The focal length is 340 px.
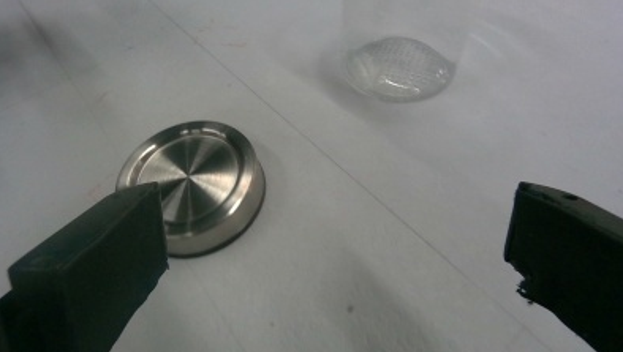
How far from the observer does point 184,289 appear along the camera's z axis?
0.513ft

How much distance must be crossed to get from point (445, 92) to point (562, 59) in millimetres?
85

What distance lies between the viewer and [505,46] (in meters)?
0.238

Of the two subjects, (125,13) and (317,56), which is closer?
(317,56)

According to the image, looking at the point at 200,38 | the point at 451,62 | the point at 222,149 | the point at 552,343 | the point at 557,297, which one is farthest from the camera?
the point at 200,38

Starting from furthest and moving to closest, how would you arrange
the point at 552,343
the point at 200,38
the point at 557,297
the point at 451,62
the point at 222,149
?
the point at 200,38, the point at 451,62, the point at 222,149, the point at 552,343, the point at 557,297

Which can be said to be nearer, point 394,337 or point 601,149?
point 394,337

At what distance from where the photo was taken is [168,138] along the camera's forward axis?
0.183 meters

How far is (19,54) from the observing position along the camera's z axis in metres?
0.269

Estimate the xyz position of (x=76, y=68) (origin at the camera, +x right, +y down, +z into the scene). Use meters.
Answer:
(-0.179, -0.082, 0.255)

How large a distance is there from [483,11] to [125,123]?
27.2 centimetres

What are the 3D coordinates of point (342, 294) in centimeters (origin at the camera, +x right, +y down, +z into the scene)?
(1.3, 5.2, 15.1)

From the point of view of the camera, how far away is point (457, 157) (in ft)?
0.618

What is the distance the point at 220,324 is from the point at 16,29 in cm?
32.3

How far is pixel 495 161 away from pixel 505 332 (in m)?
0.086

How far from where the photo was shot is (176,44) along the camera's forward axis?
265mm

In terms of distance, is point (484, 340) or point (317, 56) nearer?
point (484, 340)

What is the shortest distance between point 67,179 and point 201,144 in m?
0.089

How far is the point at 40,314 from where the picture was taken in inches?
2.10

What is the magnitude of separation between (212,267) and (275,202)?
0.044 metres

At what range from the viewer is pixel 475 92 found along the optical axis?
0.215 m

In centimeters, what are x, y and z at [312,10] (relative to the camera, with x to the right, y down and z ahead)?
(0.1, -13.6, 28.1)

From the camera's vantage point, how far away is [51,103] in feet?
0.768
